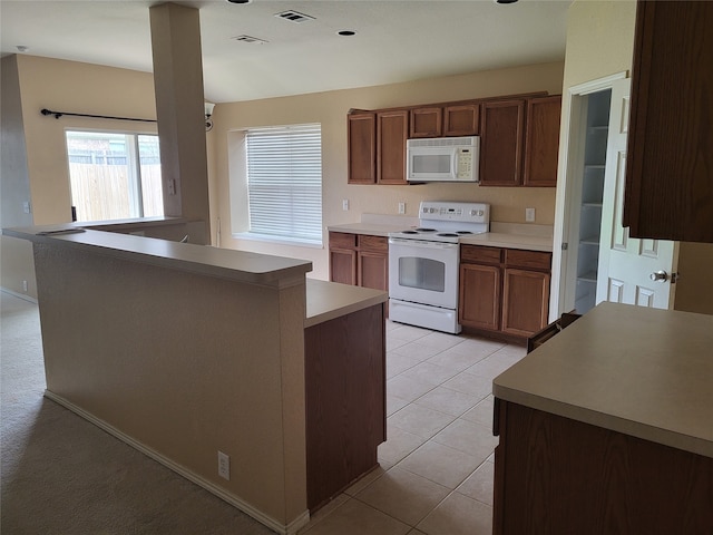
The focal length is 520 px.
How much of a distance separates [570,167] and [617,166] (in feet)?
2.08

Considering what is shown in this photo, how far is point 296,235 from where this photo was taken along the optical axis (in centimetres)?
683

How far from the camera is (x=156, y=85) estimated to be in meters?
3.78

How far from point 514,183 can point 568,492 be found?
138 inches

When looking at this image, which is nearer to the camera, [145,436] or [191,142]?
[145,436]

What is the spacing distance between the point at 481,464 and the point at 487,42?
10.8ft

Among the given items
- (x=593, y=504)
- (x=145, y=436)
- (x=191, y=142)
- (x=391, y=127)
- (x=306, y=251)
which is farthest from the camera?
(x=306, y=251)

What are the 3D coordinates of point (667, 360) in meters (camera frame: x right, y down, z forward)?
(0.89, 0.27, 1.50)

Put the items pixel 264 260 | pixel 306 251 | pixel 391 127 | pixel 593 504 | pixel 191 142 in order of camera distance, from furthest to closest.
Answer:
1. pixel 306 251
2. pixel 391 127
3. pixel 191 142
4. pixel 264 260
5. pixel 593 504

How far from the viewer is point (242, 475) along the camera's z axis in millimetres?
2270

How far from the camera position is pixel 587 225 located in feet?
14.0

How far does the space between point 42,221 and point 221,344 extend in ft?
13.9

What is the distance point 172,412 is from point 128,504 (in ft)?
1.39

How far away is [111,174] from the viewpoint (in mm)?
5941

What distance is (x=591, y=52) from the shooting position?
10.8 feet

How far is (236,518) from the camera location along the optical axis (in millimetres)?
2223

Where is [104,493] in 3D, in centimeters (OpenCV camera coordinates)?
(-116, 104, 241)

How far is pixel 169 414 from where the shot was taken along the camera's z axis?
2.56 meters

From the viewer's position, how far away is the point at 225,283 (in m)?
2.14

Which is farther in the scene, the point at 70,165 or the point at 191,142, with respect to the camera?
the point at 70,165

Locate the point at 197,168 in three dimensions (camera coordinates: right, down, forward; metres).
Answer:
(-1.17, -0.73, 3.86)

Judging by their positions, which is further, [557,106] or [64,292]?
[557,106]

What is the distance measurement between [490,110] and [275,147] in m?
3.22
